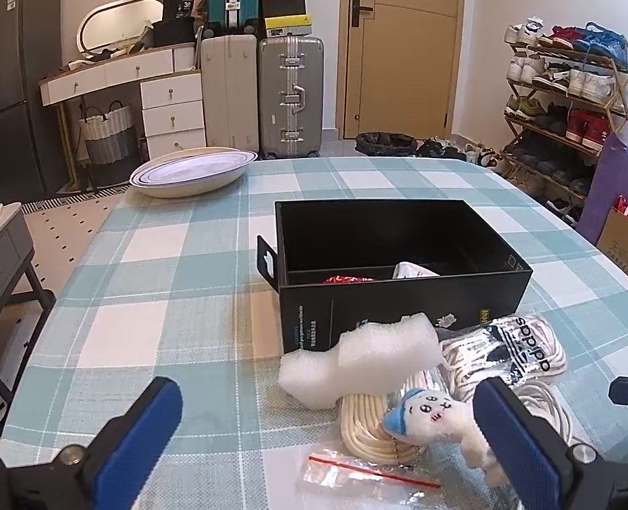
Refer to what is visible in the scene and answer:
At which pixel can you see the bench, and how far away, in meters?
[195,298], 0.298 meters

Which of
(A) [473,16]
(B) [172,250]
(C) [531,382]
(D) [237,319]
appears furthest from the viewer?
(A) [473,16]

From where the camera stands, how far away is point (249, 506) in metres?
0.15

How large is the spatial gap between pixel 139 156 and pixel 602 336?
2.22 metres

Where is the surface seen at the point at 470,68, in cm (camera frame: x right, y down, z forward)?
(115.1, -143.4, 216.8)

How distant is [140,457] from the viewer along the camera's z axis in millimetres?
76

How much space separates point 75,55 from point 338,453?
2633 millimetres

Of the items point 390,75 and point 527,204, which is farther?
point 390,75

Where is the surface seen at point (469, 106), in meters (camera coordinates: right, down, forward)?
(1.157, -1.147, 2.279)

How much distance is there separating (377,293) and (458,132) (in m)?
2.72

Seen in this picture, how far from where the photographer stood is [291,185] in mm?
522

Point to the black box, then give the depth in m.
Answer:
(402, 264), 0.306 m

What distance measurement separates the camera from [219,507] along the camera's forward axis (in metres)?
0.15

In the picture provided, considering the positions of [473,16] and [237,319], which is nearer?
[237,319]

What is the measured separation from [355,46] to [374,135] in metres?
1.11

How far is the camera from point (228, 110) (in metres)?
1.75

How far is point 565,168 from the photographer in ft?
4.27

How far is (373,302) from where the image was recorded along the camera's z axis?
208 mm

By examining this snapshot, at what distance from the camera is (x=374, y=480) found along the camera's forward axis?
0.16 m
